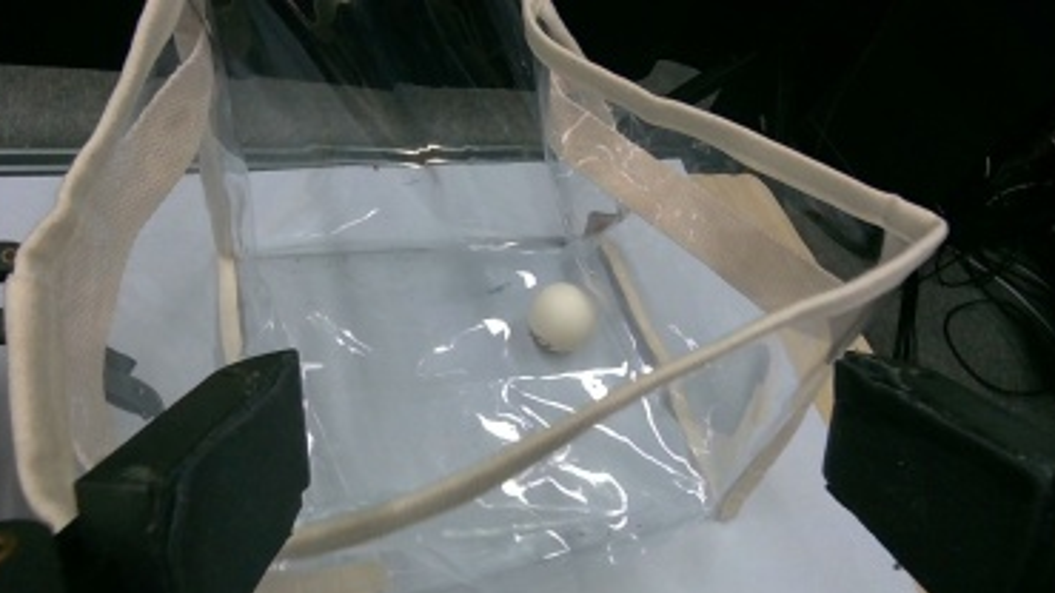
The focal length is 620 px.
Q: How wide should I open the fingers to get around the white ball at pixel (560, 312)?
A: Around 39 millimeters, I'd say.
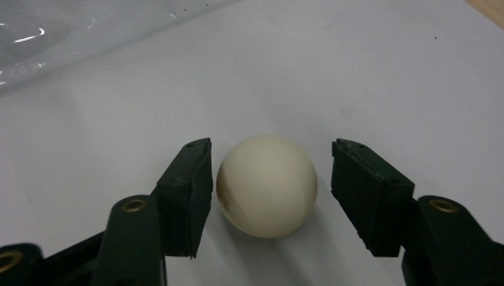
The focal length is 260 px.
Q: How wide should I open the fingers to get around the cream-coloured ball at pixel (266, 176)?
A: Around 33 millimeters, I'd say.
